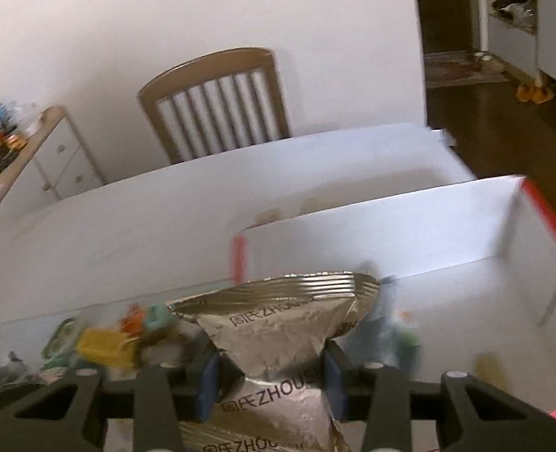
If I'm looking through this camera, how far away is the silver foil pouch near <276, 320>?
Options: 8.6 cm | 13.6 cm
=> 13.6 cm
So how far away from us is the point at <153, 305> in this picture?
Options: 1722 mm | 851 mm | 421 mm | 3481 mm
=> 421 mm
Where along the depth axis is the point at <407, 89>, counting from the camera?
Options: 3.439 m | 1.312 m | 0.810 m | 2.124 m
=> 1.312 m
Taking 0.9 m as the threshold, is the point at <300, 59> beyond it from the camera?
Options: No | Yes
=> Yes
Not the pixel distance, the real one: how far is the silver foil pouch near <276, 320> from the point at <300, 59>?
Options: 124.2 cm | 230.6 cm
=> 124.2 cm
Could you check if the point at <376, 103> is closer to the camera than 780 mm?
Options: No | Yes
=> No
